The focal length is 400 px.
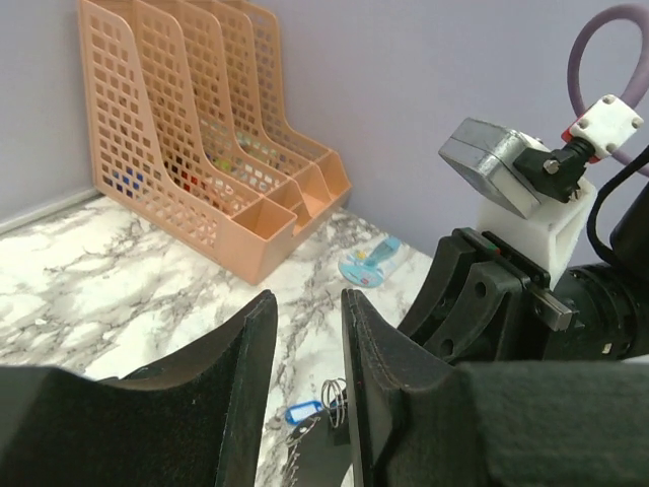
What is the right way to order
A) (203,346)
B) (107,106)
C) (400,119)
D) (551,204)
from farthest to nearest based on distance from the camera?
1. (400,119)
2. (107,106)
3. (551,204)
4. (203,346)

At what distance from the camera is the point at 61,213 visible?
22.62 inches

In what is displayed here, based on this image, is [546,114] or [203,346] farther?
[546,114]

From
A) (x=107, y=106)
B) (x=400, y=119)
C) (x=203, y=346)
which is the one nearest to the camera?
(x=203, y=346)

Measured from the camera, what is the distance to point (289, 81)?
0.773 m

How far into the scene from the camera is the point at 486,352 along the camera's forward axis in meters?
0.190

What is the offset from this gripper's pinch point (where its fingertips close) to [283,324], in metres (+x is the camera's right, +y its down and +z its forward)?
(-0.054, 0.084, 0.394)

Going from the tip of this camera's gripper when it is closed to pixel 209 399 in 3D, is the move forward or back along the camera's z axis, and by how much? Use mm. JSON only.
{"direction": "back", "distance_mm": 85}

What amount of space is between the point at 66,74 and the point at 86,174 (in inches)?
6.14

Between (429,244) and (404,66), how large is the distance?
333 mm

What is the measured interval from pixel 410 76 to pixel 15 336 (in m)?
0.661

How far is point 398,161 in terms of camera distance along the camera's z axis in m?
0.750

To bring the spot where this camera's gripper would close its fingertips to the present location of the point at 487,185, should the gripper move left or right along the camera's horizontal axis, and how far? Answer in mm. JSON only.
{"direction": "right", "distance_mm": 77}

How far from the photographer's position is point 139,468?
48 mm

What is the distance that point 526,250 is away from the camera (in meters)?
0.186

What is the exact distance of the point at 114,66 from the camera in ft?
1.636

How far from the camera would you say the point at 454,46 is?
621mm

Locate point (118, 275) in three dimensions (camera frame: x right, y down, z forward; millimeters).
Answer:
(-278, 35, 522)

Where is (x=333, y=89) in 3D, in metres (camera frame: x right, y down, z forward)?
(0.009, -0.297, 0.742)

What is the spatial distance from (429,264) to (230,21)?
0.551 metres

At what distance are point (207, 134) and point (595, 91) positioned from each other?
0.612 m

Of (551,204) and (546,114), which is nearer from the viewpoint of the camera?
(551,204)

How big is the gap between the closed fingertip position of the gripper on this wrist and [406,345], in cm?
6.3

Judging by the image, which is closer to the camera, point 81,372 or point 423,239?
point 81,372

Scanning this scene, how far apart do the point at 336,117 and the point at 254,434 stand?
0.729 m

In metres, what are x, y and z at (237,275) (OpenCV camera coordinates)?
(-0.132, 0.039, 0.582)

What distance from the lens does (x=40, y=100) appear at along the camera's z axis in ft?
1.643
